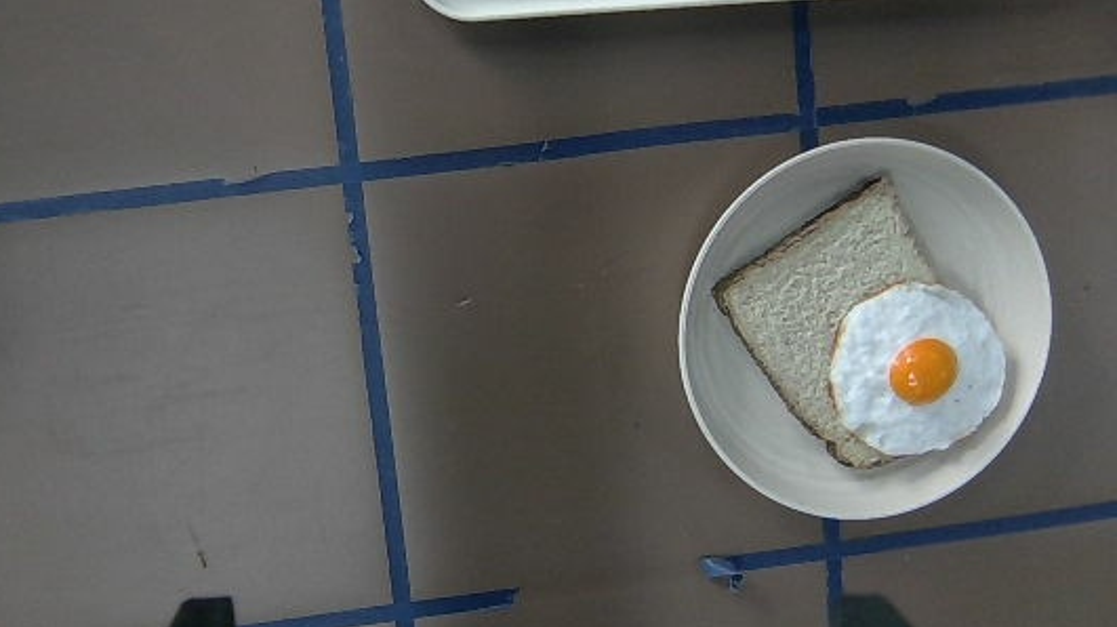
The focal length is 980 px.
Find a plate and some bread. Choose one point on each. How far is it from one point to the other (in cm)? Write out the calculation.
Plate: pixel (979, 245), depth ≈ 51.6 cm
Bread: pixel (787, 299), depth ≈ 50.4 cm
Offset across the image ≈ 10.9 cm
Depth offset = 51.6 - 50.4 = 1.2 cm
Distance = sqrt(offset across the image^2 + depth offset^2) = sqrt(10.9^2 + 1.2^2) = 11.0 cm
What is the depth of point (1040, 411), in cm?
54.4
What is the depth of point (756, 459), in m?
0.518
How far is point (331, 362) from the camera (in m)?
0.513
